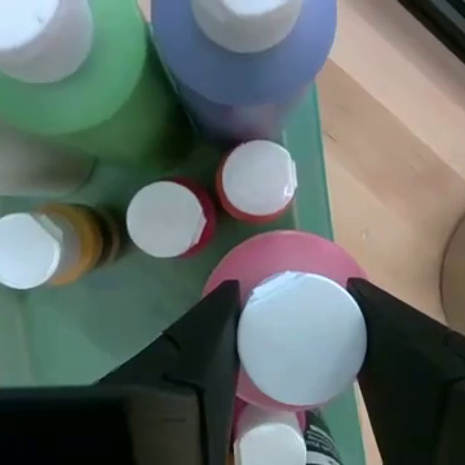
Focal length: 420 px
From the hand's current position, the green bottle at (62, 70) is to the left.
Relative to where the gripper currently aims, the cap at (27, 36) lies 5.5 centimeters left and 6.2 centimeters up.
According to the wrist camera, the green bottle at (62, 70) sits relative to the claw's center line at 5.6 centimeters up.
